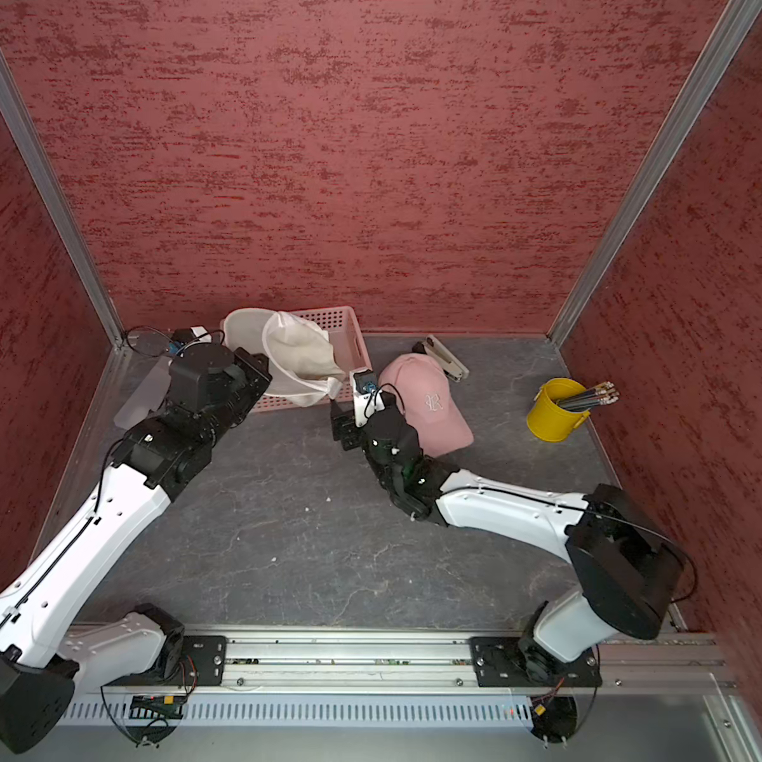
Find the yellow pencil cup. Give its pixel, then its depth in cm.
(548, 421), 97.1 cm
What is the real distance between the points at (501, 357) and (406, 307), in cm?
27.9
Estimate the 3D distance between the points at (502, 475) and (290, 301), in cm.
65.7
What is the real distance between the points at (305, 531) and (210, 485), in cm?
22.3
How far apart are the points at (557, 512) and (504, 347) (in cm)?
78.9
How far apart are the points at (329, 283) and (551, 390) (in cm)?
56.1
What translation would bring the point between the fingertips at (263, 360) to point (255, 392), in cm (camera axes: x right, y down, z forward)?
-0.1, 4.8, -9.2
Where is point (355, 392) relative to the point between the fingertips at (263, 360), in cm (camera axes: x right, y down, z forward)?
14.5, 5.1, 0.2
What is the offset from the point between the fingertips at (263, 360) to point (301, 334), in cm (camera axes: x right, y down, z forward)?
5.4, -5.4, 14.0
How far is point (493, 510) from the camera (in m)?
0.558
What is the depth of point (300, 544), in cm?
88.1
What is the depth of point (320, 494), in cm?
94.2
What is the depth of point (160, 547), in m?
0.878
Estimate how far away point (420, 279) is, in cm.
113.4
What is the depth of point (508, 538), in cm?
56.0
